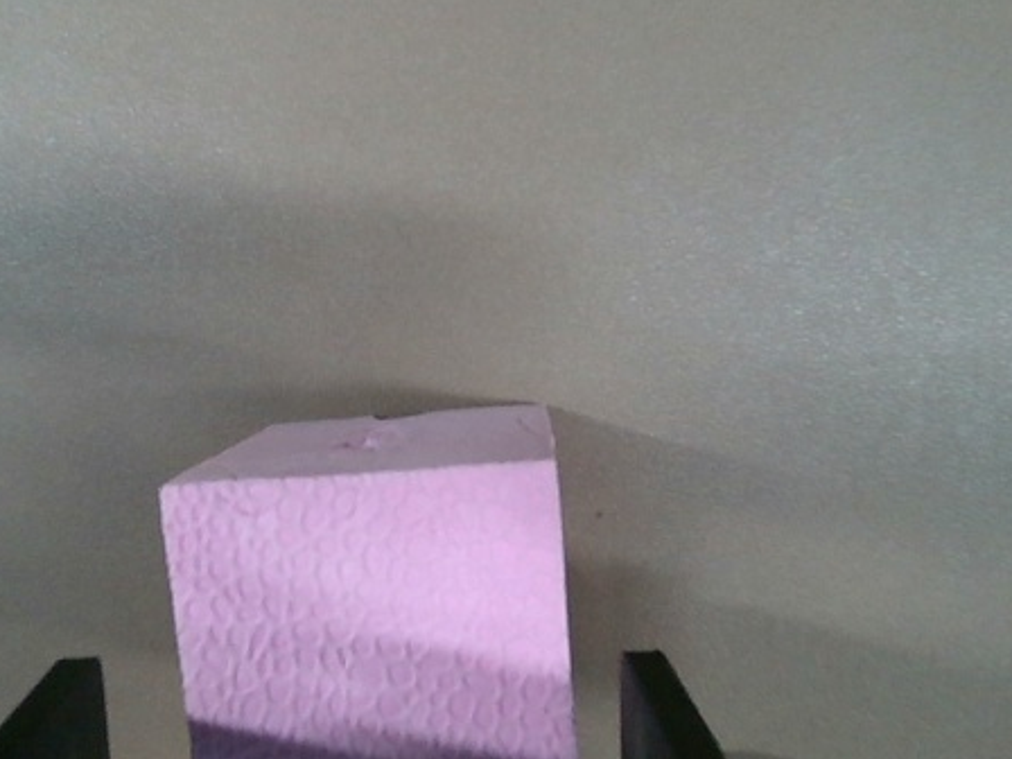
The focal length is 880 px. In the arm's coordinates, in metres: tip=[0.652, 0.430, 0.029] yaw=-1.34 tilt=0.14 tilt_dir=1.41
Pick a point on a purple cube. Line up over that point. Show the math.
Purple cube: at (364, 568)
Spot straight below the gripper: (365, 665)
Error right in the picture: about 0.007 m
Error up in the picture: about 0.028 m
Picture right, in the arm's axes = (cos(yaw), sin(yaw)) = (cos(-1.34), sin(-1.34)) = (0.229, -0.973)
Picture up, in the arm's axes = (-sin(yaw), cos(yaw)) = (0.973, 0.229)
Move = error right * picture right + error up * picture up = 0.007 * (0.229, -0.973) + 0.028 * (0.973, 0.229) = (0.029, 0.000) m
Target = tip + move = (0.652, 0.430) + (0.029, 0.000) = (0.681, 0.430) m
Distance to move = sqrt(0.029^2 + 0.000^2) = 0.029 m
Already lined up (within 0.02 m)? 0.029 >= 0.02, so no
